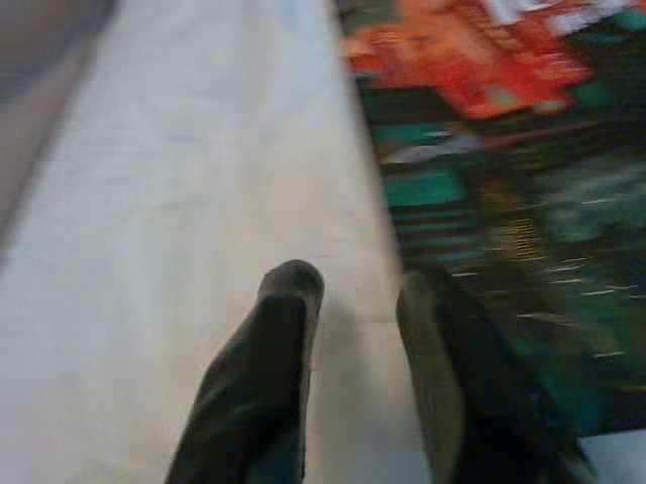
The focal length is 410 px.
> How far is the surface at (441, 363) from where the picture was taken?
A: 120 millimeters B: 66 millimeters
B
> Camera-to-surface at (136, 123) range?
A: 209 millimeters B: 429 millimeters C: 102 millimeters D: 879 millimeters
A
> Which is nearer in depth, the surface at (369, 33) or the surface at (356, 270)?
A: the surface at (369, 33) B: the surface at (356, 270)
B
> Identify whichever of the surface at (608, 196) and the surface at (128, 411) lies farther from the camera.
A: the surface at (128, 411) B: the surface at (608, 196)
A
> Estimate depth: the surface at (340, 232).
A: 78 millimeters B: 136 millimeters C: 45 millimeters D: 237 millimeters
B
